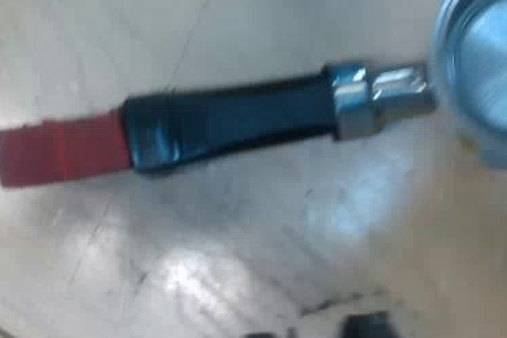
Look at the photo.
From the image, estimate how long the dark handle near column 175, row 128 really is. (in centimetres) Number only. 6.8
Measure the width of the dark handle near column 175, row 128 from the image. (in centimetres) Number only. 2.0
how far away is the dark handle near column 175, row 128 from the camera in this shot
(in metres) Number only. 0.272
